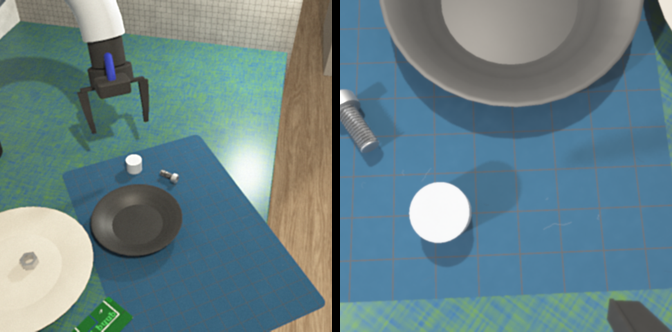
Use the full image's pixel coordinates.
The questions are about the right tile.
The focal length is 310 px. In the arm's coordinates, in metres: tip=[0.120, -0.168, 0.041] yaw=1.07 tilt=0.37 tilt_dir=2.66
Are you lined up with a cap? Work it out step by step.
Cap: at (439, 212)
Where the gripper would land: (467, 260)
Gap right in the picture ≈ -0.014 m
Gap up in the picture ≈ 0.027 m
Picture right, in the arm's axes = (cos(yaw), sin(yaw)) = (cos(1.07), sin(1.07)) = (0.480, 0.877)
Picture up, in the arm's axes = (-sin(yaw), cos(yaw)) = (-0.877, 0.480)
Move = gap right * picture right + gap up * picture up = -0.014 * (0.480, 0.877) + 0.027 * (-0.877, 0.480) = (-0.030, 0.001) m
Target = tip + move = (0.120, -0.168) + (-0.030, 0.001) = (0.090, -0.167) m
Distance to move = sqrt((-0.030)^2 + 0.001^2) = 0.030 m
Lined up (within 0.02 m)? 0.030 >= 0.02, so no
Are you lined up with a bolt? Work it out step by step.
Bolt: at (351, 118)
Where the gripper would land: (467, 260)
Gap right in the picture ≈ -0.070 m
Gap up in the picture ≈ 0.079 m
Picture right, in the arm's axes = (cos(yaw), sin(yaw)) = (cos(1.07), sin(1.07)) = (0.480, 0.877)
Picture up, in the arm's axes = (-sin(yaw), cos(yaw)) = (-0.877, 0.480)
Move = gap right * picture right + gap up * picture up = -0.070 * (0.480, 0.877) + 0.079 * (-0.877, 0.480) = (-0.103, -0.023) m
Target = tip + move = (0.120, -0.168) + (-0.103, -0.023) = (0.017, -0.191) m
Distance to move = sqrt((-0.103)^2 + (-0.023)^2) = 0.106 m
Lined up (within 0.02 m)? 0.106 >= 0.02, so no
